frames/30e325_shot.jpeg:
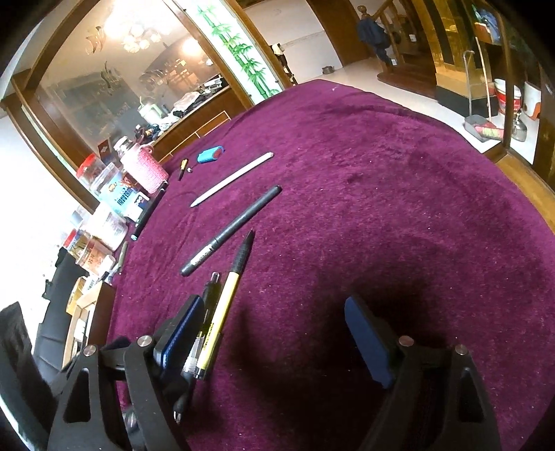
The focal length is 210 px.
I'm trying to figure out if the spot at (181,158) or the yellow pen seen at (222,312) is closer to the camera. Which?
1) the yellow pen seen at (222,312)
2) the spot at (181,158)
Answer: 1
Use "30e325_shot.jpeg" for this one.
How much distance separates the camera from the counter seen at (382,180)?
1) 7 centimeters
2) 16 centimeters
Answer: 2
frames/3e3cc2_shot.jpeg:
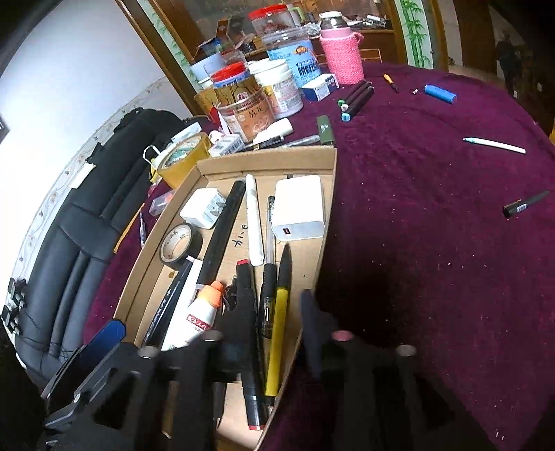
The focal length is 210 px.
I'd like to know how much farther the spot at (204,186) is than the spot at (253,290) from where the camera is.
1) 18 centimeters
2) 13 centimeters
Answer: 2
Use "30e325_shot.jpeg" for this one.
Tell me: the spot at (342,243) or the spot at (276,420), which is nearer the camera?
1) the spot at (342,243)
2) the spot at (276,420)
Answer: 2
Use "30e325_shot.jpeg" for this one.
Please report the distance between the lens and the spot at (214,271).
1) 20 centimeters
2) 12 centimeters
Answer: 1
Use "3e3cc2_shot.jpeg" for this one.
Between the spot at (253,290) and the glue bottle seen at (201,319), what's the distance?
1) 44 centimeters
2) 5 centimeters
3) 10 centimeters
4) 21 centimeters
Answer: 2
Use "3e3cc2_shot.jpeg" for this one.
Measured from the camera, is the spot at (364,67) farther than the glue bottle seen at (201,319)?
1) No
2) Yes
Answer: 2
